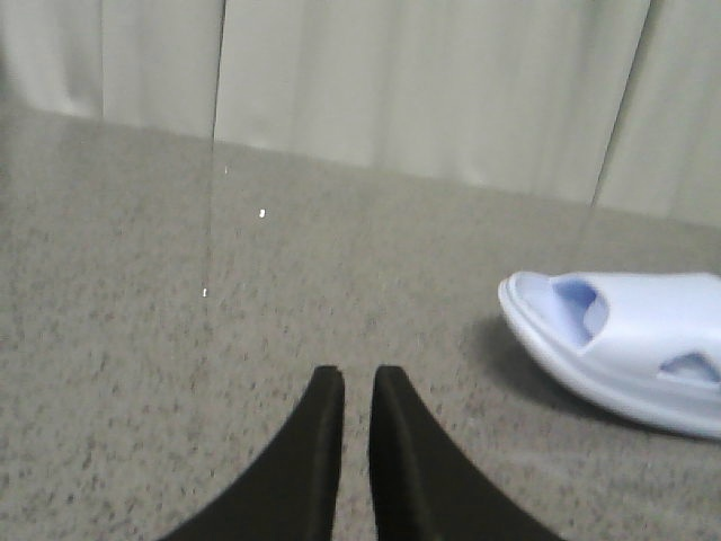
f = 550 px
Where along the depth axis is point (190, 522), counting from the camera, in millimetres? approx. 63 millimetres
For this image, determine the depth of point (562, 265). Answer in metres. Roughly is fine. approx. 0.45 metres
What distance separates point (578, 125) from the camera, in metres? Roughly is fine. approx. 0.61 metres
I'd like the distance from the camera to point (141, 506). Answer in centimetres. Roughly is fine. approx. 19 centimetres
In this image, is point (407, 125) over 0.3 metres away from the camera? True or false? true
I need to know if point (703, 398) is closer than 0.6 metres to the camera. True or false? true
